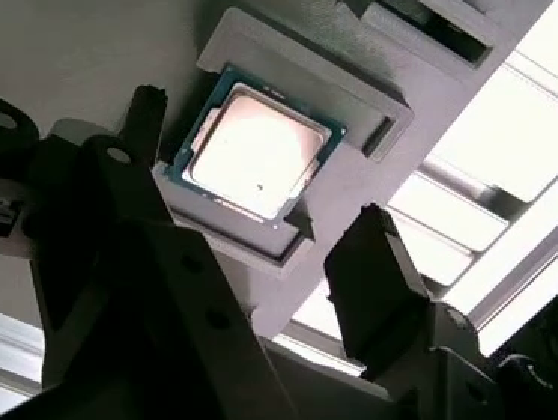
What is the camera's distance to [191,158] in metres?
0.163

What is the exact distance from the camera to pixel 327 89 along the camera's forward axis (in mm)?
159

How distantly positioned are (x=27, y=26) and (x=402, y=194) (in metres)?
0.124

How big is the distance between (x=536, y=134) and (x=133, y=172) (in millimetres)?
136

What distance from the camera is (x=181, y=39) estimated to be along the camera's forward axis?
0.158 meters

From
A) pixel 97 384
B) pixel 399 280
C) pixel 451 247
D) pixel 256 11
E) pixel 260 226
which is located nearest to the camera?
pixel 97 384

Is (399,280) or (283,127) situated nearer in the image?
(399,280)

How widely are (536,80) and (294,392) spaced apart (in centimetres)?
13.8

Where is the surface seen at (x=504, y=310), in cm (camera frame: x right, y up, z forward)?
(8.3, -3.7, 22.9)

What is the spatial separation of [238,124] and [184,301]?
0.086m

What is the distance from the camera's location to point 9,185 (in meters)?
0.095

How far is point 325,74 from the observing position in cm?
15.6

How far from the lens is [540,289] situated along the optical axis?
0.224 m

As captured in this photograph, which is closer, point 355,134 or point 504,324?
point 355,134

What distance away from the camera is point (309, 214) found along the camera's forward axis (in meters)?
0.189

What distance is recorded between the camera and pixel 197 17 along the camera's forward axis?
0.156 meters

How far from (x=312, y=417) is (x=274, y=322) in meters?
0.135

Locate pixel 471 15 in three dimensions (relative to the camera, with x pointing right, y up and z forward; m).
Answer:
(0.043, 0.044, 0.139)

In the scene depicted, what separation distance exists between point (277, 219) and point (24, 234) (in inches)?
3.44

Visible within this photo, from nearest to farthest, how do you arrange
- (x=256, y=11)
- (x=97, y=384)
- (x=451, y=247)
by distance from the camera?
(x=97, y=384) → (x=256, y=11) → (x=451, y=247)

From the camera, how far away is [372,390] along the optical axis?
9.4cm

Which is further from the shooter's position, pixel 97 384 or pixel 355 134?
pixel 355 134

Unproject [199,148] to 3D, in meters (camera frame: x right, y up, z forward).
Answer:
(-0.022, 0.017, 0.161)
